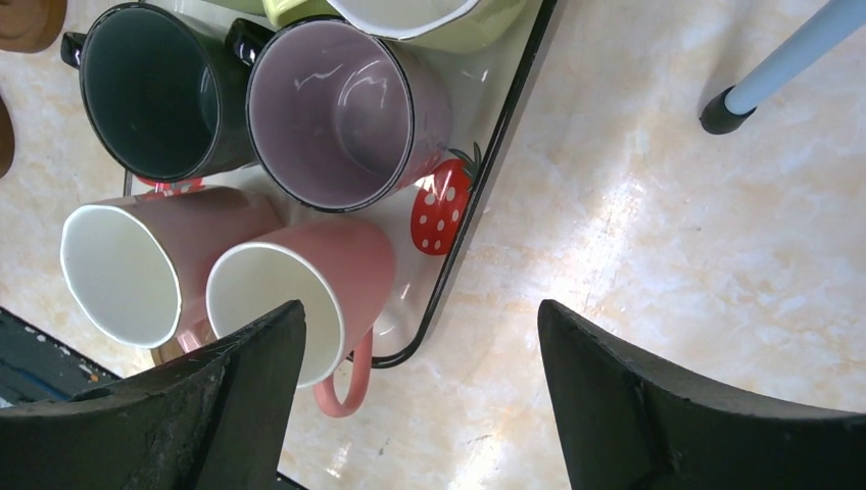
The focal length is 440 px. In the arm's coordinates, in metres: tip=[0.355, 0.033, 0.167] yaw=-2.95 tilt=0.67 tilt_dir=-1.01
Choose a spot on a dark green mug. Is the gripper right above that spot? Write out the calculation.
Dark green mug: at (163, 79)
Where the gripper would land: (487, 225)
Gap right in the picture ≈ -0.196 m
Gap up in the picture ≈ 0.089 m
Picture right, in the arm's axes = (cos(yaw), sin(yaw)) = (cos(-2.95), sin(-2.95)) = (-0.982, -0.190)
Picture up, in the arm's axes = (-sin(yaw), cos(yaw)) = (0.190, -0.982)
Move = gap right × picture right + gap up × picture up = -0.196 × (-0.982, -0.190) + 0.089 × (0.190, -0.982) = (0.209, -0.050) m
New position = tip + move = (0.355, 0.033) + (0.209, -0.050) = (0.564, -0.017) m
Distance to move = √(0.209² + (-0.050)²) = 0.215 m
Lined up (within 0.02 m)? 0.215 ≥ 0.02, so no
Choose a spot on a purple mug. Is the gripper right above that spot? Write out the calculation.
Purple mug: at (347, 99)
Where the gripper would land: (487, 225)
Gap right in the picture ≈ -0.090 m
Gap up in the picture ≈ 0.079 m
Picture right, in the arm's axes = (cos(yaw), sin(yaw)) = (cos(-2.95), sin(-2.95)) = (-0.982, -0.190)
Picture up, in the arm's axes = (-sin(yaw), cos(yaw)) = (0.190, -0.982)
Move = gap right × picture right + gap up × picture up = -0.090 × (-0.982, -0.190) + 0.079 × (0.190, -0.982) = (0.103, -0.060) m
New position = tip + move = (0.355, 0.033) + (0.103, -0.060) = (0.458, -0.027) m
Distance to move = √(0.103² + (-0.060)²) = 0.119 m
Lined up (within 0.02 m)? 0.119 ≥ 0.02, so no
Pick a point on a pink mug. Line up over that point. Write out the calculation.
Pink mug: at (320, 262)
Where the gripper would land: (487, 225)
Gap right in the picture ≈ -0.067 m
Gap up in the picture ≈ -0.004 m
Picture right, in the arm's axes = (cos(yaw), sin(yaw)) = (cos(-2.95), sin(-2.95)) = (-0.982, -0.190)
Picture up, in the arm's axes = (-sin(yaw), cos(yaw)) = (0.190, -0.982)
Move = gap right × picture right + gap up × picture up = -0.067 × (-0.982, -0.190) + (-0.004) × (0.190, -0.982) = (0.065, 0.017) m
New position = tip + move = (0.355, 0.033) + (0.065, 0.017) = (0.420, 0.050) m
Distance to move = √(0.065² + 0.017²) = 0.067 m
Already lined up (within 0.02 m)? 0.067 ≥ 0.02, so no
